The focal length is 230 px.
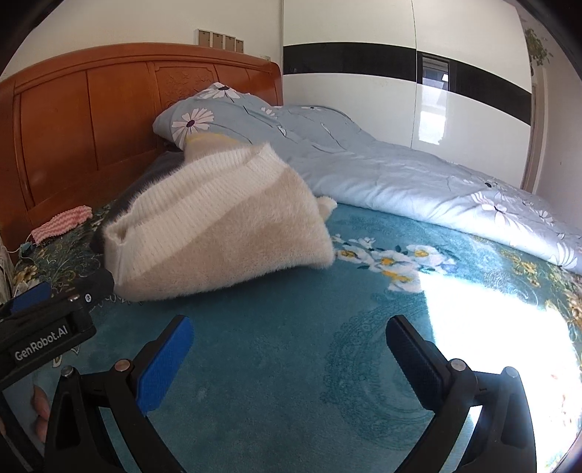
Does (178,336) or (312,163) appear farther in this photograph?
(312,163)

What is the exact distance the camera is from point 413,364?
0.07 metres

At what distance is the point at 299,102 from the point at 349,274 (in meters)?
1.73

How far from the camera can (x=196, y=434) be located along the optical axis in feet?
0.40

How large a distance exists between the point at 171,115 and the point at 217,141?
1.527ft

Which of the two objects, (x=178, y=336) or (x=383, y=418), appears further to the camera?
(x=383, y=418)

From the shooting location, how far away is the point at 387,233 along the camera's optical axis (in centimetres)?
41.4

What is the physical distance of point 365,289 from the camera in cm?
28.7

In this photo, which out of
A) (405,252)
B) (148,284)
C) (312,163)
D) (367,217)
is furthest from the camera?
(312,163)

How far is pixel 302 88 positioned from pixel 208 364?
1.91 m

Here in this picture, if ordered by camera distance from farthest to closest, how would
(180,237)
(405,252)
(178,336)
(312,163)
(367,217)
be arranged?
1. (312,163)
2. (367,217)
3. (405,252)
4. (180,237)
5. (178,336)

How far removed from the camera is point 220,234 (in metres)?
0.24

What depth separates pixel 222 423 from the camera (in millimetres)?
135

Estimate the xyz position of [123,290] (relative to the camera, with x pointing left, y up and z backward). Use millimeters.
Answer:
(178, -54, -189)

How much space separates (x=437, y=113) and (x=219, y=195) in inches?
67.40

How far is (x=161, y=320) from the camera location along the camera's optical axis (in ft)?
0.74

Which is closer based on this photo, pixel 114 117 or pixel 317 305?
pixel 317 305

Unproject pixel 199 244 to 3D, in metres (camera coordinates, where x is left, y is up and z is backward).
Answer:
(0.101, -0.007, -0.237)

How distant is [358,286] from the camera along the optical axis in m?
0.29

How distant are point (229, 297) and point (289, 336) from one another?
0.09 meters

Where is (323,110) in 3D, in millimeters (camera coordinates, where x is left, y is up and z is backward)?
(-192, 758, -1207)

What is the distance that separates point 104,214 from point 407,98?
6.029 ft

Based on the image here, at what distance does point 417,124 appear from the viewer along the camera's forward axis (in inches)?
52.21
